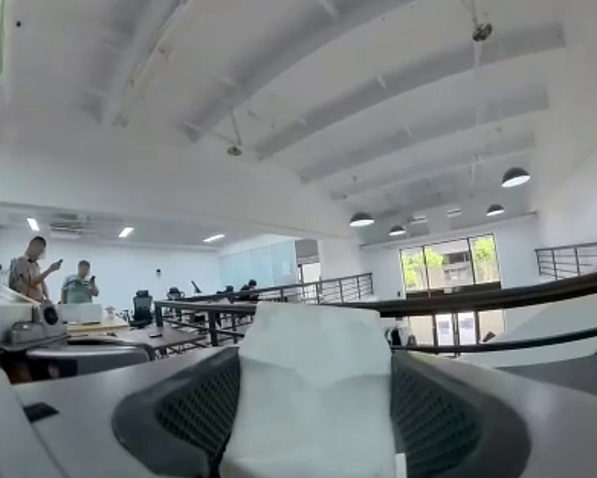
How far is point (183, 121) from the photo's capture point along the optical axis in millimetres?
3133

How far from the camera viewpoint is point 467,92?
2.719m

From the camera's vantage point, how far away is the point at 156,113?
285.4 centimetres

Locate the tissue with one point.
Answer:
[307,434]

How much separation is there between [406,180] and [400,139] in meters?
1.328

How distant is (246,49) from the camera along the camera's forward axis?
2156mm

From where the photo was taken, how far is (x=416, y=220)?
596.8 centimetres

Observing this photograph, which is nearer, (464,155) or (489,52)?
(489,52)

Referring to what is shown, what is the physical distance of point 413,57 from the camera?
7.533 feet

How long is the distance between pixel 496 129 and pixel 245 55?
4.485 metres

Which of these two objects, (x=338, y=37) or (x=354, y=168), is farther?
(x=354, y=168)

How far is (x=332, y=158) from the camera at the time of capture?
15.999 ft

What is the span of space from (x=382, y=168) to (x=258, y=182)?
112.12 inches

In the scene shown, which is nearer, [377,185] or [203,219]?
[203,219]

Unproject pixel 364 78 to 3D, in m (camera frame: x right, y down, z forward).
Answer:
(0.874, -2.229, 2.745)

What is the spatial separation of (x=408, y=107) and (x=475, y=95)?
1.147 metres

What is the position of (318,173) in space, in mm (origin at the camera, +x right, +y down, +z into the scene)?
(447, -1521, 5208)

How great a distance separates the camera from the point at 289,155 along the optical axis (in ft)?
15.255
